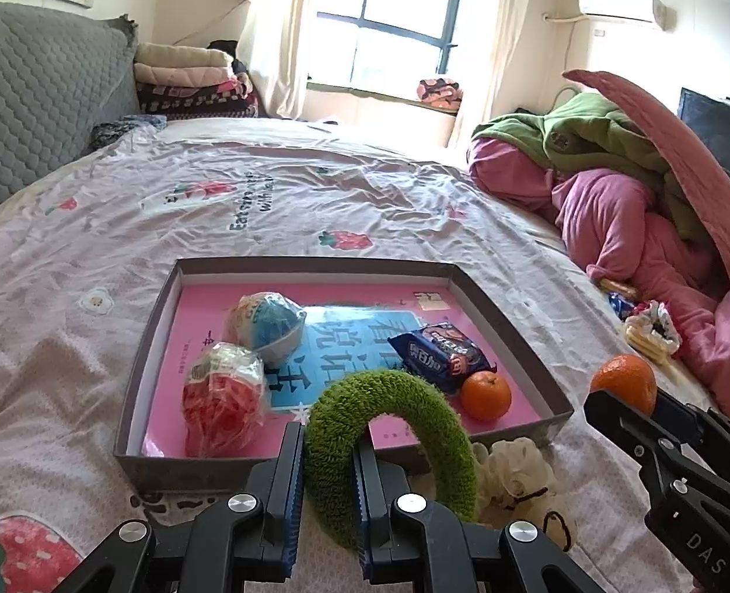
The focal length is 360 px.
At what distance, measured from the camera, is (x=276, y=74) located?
213.6 cm

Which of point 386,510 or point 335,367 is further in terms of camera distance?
point 335,367

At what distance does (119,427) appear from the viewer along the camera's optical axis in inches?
5.99

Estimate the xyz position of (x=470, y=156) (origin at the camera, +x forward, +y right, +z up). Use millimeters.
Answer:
(1034, 331, 440)

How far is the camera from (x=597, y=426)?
13.6 centimetres

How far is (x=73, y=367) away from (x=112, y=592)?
0.24 meters

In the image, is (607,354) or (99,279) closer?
(99,279)

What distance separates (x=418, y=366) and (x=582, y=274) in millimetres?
538

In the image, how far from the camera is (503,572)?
0.06 m

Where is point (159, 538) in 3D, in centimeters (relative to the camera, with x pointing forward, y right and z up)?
(5.8, -4.6, -5.4)

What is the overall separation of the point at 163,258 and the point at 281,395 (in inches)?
9.24

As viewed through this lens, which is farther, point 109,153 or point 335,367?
point 109,153

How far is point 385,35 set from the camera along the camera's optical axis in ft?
9.23

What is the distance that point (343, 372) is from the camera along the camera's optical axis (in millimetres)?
266

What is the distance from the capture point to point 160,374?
0.23 meters

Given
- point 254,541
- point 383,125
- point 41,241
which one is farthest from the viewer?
point 383,125

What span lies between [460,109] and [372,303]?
3.00m

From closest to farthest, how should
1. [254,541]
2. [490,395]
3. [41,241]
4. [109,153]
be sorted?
[254,541], [490,395], [41,241], [109,153]

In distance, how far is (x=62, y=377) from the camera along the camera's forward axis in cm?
19.7

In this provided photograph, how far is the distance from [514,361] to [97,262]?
438 millimetres

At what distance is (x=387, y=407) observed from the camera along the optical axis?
0.370ft

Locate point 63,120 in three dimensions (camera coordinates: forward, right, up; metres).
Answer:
(0.703, -0.876, 0.579)

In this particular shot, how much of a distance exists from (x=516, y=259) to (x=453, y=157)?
1010mm
